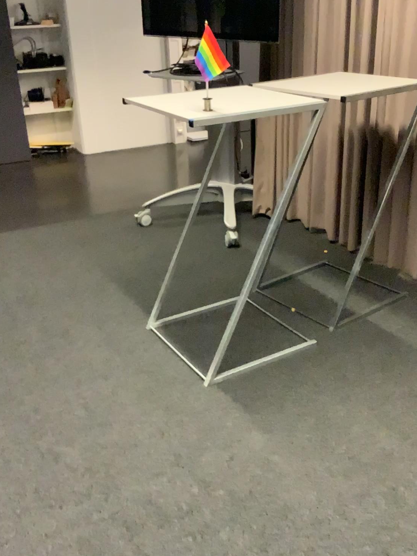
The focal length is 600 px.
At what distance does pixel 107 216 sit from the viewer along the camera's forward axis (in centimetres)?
455

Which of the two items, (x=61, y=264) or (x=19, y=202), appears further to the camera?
(x=19, y=202)

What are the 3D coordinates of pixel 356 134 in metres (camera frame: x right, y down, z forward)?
(0.85, -0.83, 3.45)

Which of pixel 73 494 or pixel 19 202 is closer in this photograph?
pixel 73 494

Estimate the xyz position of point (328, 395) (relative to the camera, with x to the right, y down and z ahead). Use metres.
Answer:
(0.48, 0.47, 2.43)

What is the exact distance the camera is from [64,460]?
2141 mm

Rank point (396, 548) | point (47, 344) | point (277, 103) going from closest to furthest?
1. point (396, 548)
2. point (277, 103)
3. point (47, 344)

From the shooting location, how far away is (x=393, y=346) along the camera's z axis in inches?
107

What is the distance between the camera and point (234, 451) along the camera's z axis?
2.15 m

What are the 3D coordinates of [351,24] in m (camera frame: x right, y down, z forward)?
(0.79, -1.41, 3.33)

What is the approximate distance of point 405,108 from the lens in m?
3.13

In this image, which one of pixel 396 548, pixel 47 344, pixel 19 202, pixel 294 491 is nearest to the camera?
pixel 396 548

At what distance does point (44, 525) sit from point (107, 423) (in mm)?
504

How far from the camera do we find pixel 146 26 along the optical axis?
13.5 feet

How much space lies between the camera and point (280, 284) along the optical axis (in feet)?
11.0

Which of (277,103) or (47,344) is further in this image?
(47,344)

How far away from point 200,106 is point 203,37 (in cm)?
30

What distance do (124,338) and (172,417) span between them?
2.17 feet

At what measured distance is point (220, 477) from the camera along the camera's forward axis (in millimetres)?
2036

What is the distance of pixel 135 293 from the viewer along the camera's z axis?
333 cm

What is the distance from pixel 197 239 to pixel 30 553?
2516 mm

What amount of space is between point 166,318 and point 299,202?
1.49 meters

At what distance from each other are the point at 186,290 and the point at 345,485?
1.58 meters
